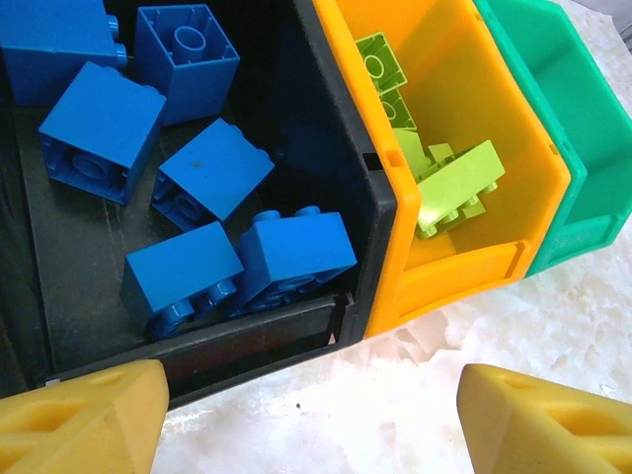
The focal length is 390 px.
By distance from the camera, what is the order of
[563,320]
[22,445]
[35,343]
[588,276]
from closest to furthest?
[22,445]
[35,343]
[563,320]
[588,276]

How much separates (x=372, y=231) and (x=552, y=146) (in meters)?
0.129

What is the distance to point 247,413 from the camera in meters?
0.162

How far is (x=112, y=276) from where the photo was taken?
0.155 m

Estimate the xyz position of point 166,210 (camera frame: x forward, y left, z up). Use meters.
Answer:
(0.171, 0.063, 0.013)

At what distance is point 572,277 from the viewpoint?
1.000 feet

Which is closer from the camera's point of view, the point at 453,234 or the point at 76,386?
the point at 76,386

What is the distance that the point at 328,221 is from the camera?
132mm

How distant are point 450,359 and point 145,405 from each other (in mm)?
182

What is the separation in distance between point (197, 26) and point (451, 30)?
146mm

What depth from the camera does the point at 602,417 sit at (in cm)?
6.8

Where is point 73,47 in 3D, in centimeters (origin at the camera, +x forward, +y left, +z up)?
(14.5, 8.9, 7.2)

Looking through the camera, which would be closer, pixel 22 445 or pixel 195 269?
pixel 22 445

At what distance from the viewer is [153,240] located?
16.7 cm

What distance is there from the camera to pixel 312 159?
0.506 ft

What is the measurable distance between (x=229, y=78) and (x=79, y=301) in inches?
4.43

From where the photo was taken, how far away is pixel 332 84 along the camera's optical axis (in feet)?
0.462

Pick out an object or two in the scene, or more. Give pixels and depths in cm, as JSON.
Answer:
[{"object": "black bin", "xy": [331, 148], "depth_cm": 14.3}]
